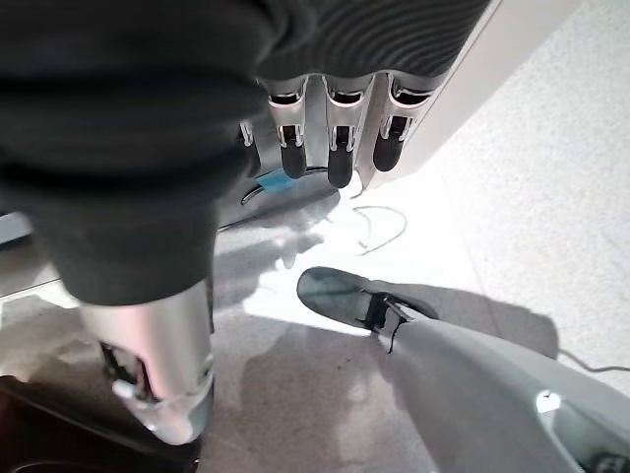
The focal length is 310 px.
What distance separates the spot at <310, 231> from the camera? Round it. 49 cm
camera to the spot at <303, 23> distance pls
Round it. 6 cm
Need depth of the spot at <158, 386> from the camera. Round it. 9 cm
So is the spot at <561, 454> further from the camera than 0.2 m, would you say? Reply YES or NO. NO
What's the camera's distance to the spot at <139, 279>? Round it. 6 cm
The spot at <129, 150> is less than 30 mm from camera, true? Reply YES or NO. NO
